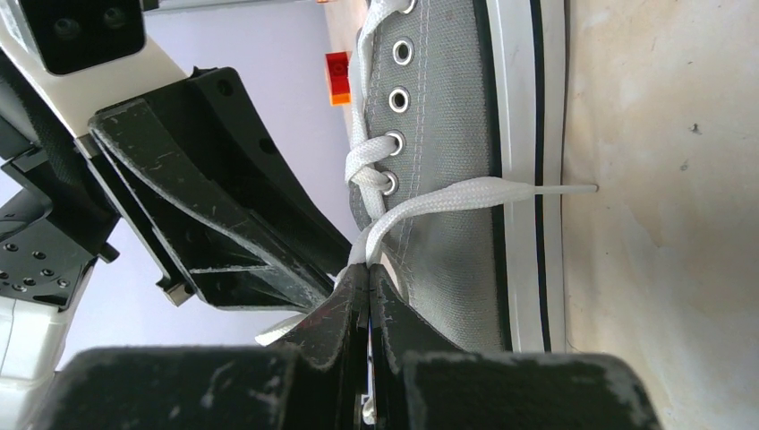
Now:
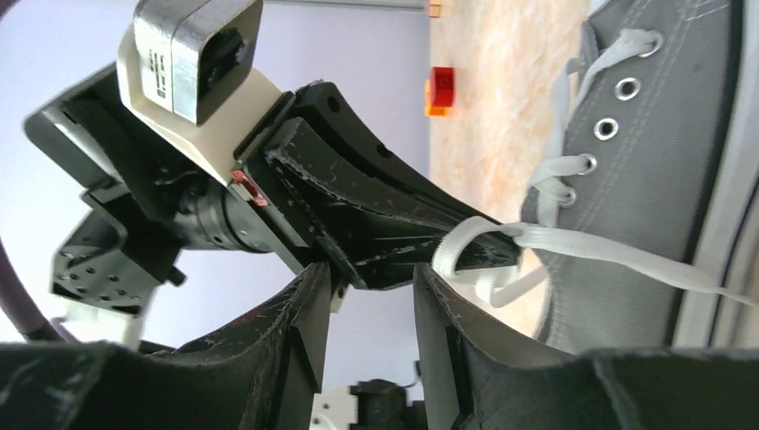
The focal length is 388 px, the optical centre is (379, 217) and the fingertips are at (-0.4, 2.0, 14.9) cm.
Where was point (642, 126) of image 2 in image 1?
[424, 91]
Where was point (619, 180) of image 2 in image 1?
[425, 153]
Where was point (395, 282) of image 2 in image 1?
[233, 304]
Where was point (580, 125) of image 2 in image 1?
[375, 102]
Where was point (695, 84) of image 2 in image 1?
[451, 34]
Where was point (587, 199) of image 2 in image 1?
[406, 180]
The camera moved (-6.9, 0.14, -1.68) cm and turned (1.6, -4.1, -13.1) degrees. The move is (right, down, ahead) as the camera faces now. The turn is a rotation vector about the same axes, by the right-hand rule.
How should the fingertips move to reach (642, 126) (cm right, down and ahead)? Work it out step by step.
In image 1: (424, 91)
Lens distortion: small
Without the rotation = (424, 91) rotated by (-1.6, 4.1, 13.1) degrees = (478, 118)
Shift in x = 478 - 642 = -164 px
Pixels from centre = 478 - 379 = 99 px
Depth = (focal length * move right - pixels from centre * move ahead) / shift = (388 * (-6.9) - 99 * (-1.68)) / (-164) = (-2677.2 - (-166.32)) / (-164) = -2510.88 / (-164) = 15.3 cm
Right of the camera = (x - centre x) * depth / focal length = (642 - 379) * 15.3 / 388 = 10.4 cm
Down from the camera = (y - centre y) * depth / focal length = (126 - 217) * 15.3 / 388 = -3.6 cm
From the fingertips = (right, down, depth) - fingertips = (10.4, -3.6, 15.3) - (-0.4, 2.0, 14.9) = (10.8, -5.6, 0.4) cm
Between the fingers? no
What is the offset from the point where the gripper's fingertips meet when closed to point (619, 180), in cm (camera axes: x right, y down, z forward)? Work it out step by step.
In image 1: (425, 153)
Lens distortion: small
Without the rotation = (425, 153) rotated by (-1.6, 4.1, 13.1) degrees = (465, 179)
Shift in x = 465 - 619 = -154 px
Pixels from centre = 465 - 379 = 86 px
Depth = (focal length * move right - pixels from centre * move ahead) / shift = (388 * (-6.9) - 86 * (-1.68)) / (-154) = (-2677.2 - (-144.48)) / (-154) = -2532.72 / (-154) = 16.4 cm
Right of the camera = (x - centre x) * depth / focal length = (619 - 379) * 16.4 / 388 = 10.1 cm
Down from the camera = (y - centre y) * depth / focal length = (180 - 217) * 16.4 / 388 = -1.6 cm
From the fingertips = (right, down, depth) - fingertips = (10.1, -1.6, 16.4) - (-0.4, 2.0, 14.9) = (10.5, -3.6, 1.5) cm
Between the fingers? no
